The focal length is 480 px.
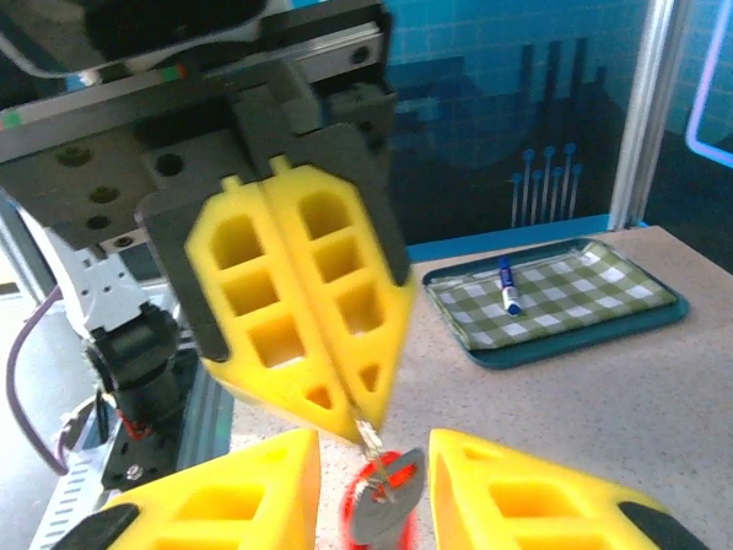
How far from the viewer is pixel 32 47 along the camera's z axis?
3.02 inches

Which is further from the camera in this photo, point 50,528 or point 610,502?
point 50,528

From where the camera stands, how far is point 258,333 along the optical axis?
102 millimetres

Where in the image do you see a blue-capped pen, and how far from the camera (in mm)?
[508, 285], 668 mm

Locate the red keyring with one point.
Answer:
[395,473]

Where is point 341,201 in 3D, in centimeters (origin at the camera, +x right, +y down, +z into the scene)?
(-0.6, -1.6, 10.8)

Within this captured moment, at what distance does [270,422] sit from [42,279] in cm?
51.6

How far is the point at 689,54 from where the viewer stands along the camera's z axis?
2.293 feet

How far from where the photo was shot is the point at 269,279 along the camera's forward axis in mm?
103

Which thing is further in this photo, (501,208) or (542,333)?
(501,208)

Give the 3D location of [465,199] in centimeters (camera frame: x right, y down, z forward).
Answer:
(17.1, -13.0, 82.6)

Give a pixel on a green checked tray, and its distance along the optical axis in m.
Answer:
(561, 338), 0.593 m

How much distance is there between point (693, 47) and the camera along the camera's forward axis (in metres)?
0.692

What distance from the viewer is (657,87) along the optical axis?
2.446 feet

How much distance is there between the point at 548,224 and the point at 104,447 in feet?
2.529

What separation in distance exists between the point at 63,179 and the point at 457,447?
0.327 ft

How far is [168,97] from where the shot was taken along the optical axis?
0.105 metres

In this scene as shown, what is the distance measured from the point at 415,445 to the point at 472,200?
47.4 centimetres

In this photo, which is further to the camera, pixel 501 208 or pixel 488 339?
pixel 501 208

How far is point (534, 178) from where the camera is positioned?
829 millimetres

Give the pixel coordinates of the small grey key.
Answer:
(367, 512)
